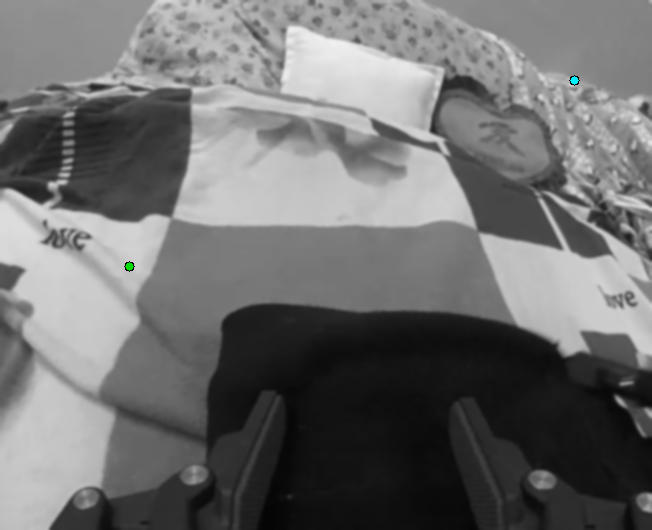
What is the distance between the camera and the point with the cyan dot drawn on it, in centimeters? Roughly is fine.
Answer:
117
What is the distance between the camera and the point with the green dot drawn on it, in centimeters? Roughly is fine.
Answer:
21
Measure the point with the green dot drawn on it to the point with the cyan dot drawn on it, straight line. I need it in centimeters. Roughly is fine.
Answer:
163
